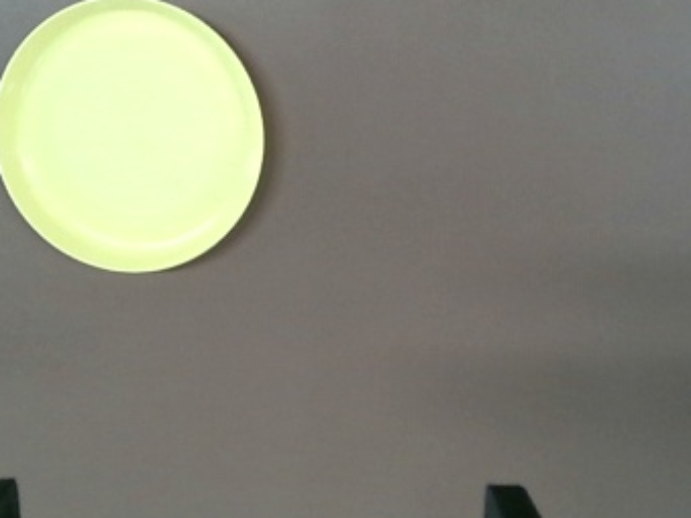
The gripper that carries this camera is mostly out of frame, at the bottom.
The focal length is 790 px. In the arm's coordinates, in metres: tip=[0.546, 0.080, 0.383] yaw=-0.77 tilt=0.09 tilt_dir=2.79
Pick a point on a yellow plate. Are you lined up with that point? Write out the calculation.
Yellow plate: at (129, 117)
Spot straight below the gripper: (338, 218)
Error right in the picture ≈ -0.142 m
Error up in the picture ≈ 0.071 m
Picture right, in the arm's axes = (cos(yaw), sin(yaw)) = (cos(-0.77), sin(-0.77)) = (0.718, -0.696)
Picture up, in the arm's axes = (-sin(yaw), cos(yaw)) = (0.696, 0.718)
Move = error right × picture right + error up × picture up = -0.142 × (0.718, -0.696) + 0.071 × (0.696, 0.718) = (-0.053, 0.150) m
Goal = tip + move = (0.546, 0.080) + (-0.053, 0.150) = (0.493, 0.230) m
Distance to move = √((-0.053)² + 0.150²) = 0.159 m
Lined up (within 0.02 m)? 0.159 ≥ 0.02, so no
